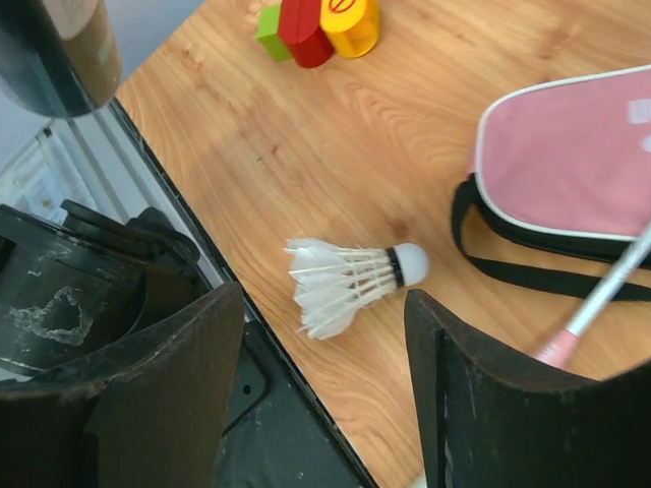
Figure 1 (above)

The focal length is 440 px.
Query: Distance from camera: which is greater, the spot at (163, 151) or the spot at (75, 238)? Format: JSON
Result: {"value": "spot at (163, 151)"}
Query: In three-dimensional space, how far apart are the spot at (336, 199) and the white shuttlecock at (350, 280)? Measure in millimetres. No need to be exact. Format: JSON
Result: {"value_mm": 87}
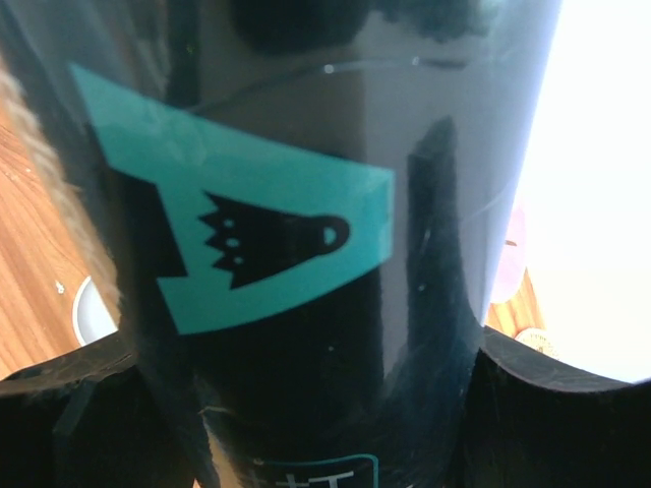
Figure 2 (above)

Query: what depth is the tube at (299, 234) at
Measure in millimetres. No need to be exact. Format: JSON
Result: {"value_mm": 50}
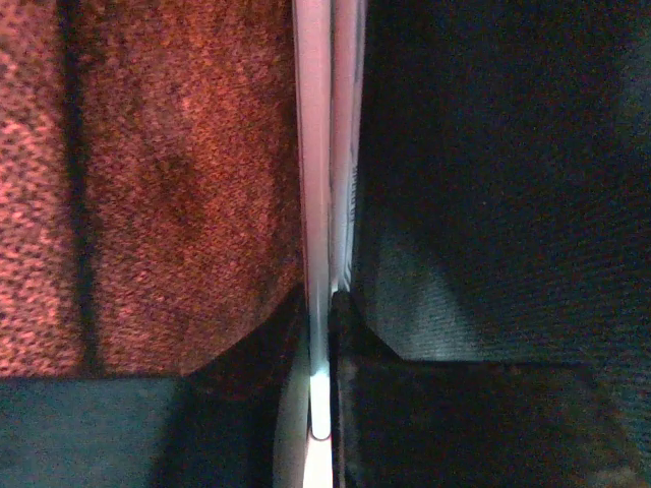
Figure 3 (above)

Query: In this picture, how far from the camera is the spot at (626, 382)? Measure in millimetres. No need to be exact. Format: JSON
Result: {"value_mm": 84}
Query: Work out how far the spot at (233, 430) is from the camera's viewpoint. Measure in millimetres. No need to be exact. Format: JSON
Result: {"value_mm": 47}
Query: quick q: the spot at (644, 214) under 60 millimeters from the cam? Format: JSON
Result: {"value": false}
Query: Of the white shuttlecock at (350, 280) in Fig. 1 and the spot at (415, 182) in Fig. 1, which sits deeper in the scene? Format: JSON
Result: {"value": "spot at (415, 182) in Fig. 1"}
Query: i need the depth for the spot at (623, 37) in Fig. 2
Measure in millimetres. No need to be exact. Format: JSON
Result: {"value_mm": 496}
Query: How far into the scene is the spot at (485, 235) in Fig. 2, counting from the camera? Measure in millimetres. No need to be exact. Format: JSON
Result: {"value_mm": 63}
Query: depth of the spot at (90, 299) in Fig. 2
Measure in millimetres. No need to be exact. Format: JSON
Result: {"value_mm": 254}
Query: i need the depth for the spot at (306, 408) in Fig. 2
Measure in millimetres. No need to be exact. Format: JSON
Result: {"value_mm": 63}
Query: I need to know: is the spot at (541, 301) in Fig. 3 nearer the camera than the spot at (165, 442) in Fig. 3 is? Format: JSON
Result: {"value": false}
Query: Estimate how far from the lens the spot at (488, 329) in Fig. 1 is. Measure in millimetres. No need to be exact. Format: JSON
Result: {"value_mm": 256}
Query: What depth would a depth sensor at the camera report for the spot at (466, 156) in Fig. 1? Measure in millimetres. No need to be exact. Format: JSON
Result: {"value_mm": 295}
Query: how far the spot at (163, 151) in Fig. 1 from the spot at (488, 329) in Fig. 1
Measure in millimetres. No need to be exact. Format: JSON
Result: {"value_mm": 326}
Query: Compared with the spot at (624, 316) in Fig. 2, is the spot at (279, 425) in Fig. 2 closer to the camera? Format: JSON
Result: {"value": true}
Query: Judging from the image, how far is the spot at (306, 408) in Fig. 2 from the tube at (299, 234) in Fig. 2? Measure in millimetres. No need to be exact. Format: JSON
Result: {"value_mm": 28}
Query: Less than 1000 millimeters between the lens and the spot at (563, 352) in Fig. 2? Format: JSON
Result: {"value": true}
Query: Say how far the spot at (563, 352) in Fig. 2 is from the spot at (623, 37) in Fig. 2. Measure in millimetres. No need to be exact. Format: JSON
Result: {"value_mm": 489}
